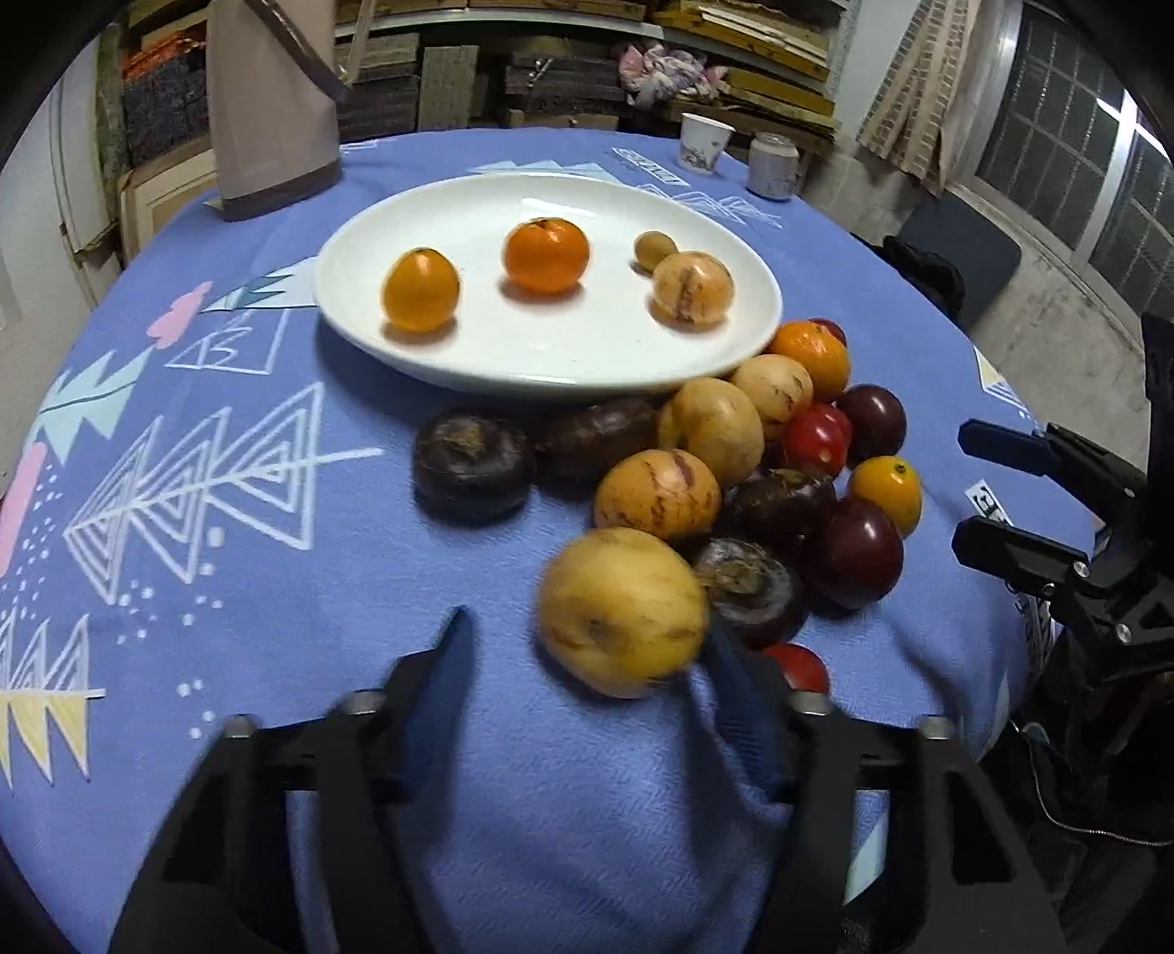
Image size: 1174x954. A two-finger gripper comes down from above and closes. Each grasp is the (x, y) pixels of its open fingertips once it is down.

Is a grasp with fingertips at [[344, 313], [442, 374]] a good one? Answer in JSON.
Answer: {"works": false, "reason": "slips"}

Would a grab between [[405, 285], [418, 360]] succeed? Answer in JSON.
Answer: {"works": true}

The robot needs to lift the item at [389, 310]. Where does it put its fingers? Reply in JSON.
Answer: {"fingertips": [[375, 294], [482, 343]]}

